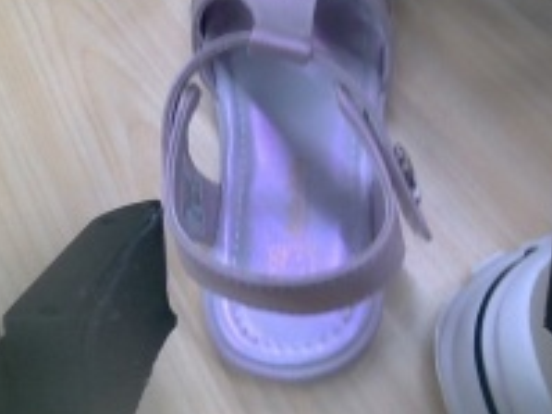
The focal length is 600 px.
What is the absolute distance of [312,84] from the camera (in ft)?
0.652

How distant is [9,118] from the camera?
236 mm

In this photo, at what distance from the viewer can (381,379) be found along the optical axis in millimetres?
177

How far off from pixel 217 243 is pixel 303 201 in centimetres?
3.0

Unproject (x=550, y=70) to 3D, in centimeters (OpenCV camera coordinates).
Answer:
(10.0, -4.9, 21.4)

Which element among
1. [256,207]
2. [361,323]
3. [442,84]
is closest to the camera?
[361,323]

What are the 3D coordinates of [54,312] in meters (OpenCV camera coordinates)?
(-0.026, 0.012, 0.072)

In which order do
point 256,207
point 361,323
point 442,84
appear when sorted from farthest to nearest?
point 442,84, point 256,207, point 361,323

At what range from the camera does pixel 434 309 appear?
7.23 inches

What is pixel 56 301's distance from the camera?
73mm

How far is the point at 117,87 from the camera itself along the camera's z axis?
23.6cm

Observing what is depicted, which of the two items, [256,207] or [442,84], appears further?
[442,84]

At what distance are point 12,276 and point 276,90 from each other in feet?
0.357

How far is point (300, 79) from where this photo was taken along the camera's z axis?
0.200m

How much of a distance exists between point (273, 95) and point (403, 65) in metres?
0.055

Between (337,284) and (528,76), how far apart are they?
12.9 centimetres

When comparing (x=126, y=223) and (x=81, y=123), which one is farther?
(x=81, y=123)

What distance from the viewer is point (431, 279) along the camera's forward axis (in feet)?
0.615

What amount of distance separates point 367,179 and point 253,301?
6.3cm

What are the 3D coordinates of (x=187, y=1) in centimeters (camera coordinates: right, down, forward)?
(-3.7, -8.5, 25.1)

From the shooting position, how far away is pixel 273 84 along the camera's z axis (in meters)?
0.204

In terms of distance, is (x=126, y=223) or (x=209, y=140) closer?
(x=126, y=223)

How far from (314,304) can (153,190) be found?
9.6 centimetres
